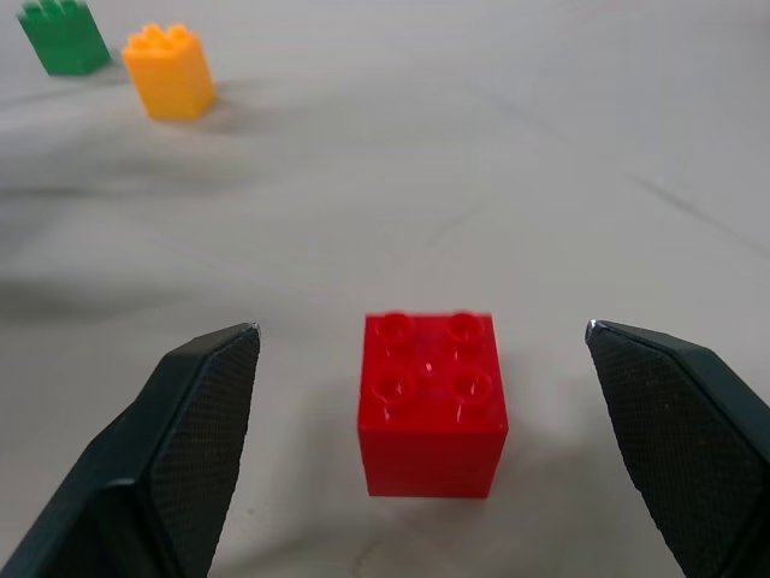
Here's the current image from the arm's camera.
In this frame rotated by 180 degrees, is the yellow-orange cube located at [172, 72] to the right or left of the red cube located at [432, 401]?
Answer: right
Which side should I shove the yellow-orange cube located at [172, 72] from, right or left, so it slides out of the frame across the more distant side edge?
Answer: left
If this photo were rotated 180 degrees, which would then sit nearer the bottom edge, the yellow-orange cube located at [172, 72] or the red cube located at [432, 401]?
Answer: the yellow-orange cube
